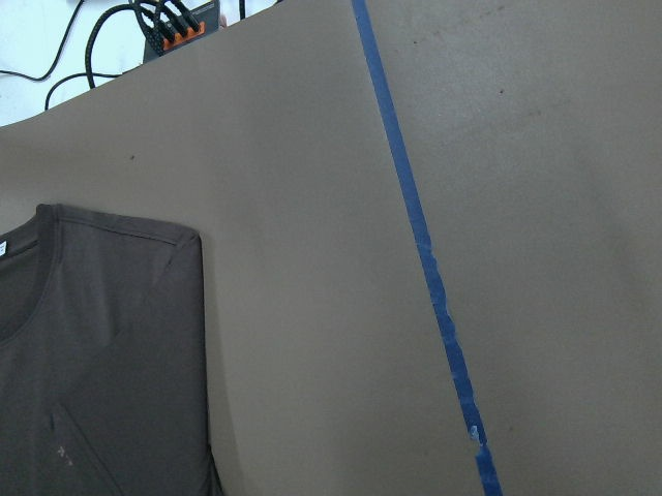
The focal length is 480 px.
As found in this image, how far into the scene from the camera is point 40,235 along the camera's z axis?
1.370ft

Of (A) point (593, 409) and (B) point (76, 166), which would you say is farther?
(B) point (76, 166)

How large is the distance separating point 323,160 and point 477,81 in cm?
12.0

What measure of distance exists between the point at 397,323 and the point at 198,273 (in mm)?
158

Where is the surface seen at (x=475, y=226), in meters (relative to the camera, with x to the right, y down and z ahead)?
(0.093, -0.013, 0.313)

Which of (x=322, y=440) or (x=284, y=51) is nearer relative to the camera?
(x=322, y=440)

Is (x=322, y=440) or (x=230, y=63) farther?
(x=230, y=63)

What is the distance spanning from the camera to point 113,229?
1.312ft

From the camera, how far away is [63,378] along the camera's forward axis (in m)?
0.39

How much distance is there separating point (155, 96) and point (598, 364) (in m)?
0.39

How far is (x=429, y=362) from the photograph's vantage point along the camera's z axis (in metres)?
0.31

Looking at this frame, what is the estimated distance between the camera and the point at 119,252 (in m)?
0.39

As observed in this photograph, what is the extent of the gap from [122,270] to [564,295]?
12.92 inches

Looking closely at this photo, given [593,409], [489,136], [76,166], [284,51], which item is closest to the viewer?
[593,409]

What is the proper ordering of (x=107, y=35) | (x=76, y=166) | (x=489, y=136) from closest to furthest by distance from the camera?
1. (x=489, y=136)
2. (x=76, y=166)
3. (x=107, y=35)

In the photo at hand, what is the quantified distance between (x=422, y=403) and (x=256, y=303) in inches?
5.36

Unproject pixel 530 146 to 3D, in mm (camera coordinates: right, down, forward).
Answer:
(128, -65, 310)

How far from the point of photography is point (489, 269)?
0.31 m

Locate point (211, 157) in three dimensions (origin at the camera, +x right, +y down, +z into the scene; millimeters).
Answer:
(-96, -71, 382)

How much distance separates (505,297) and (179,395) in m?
0.24

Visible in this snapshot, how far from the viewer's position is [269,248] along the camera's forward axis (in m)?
0.35

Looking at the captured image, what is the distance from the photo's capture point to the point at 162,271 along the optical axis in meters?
0.38

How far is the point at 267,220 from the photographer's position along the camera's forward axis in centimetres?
35.9
